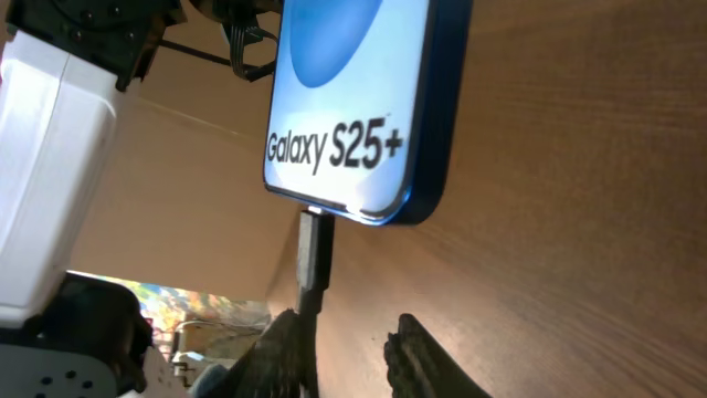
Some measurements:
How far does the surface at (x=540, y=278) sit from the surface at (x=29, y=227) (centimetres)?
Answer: I get 37.0 cm.
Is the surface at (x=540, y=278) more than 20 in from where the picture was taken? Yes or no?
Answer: no
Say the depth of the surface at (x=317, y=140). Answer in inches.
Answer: It's 3.4 in away.
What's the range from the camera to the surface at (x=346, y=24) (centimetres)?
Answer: About 8.0 cm.
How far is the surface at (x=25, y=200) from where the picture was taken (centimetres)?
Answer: 21.2 cm.
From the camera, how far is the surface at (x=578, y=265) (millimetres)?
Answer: 277 mm from the camera.
